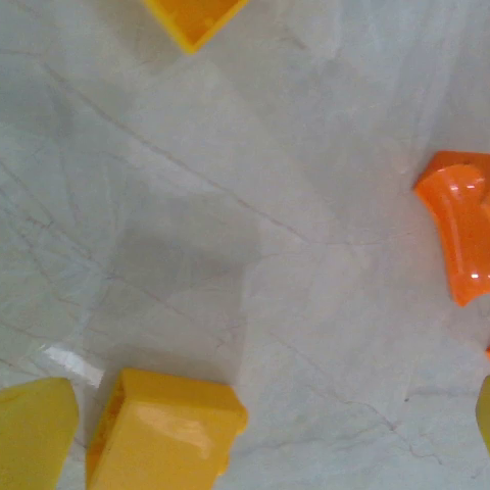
[request] What lateral offset do the fingertips have to make up to be aligned with the yellow lego at <168, 428>? Use a full sentence.
[reply] Measured left/right from the fingertips, the yellow lego at <168, 428> sits 3.1 cm to the left.
[request] In this wrist-cam shot, should you move up or down to point straight at the yellow lego at <168, 428>? Use a full sentence.
[reply] From the wrist cam's viewpoint, getting the tool on the yellow lego at <168, 428> means going down.
[request] What is the remaining forward travel for the fingers to reach the yellow lego at <168, 428>? Use a full sentence.
[reply] Projected onto the approach axis, the distance from the fingertips to the yellow lego at <168, 428> comes to 1.2 cm.
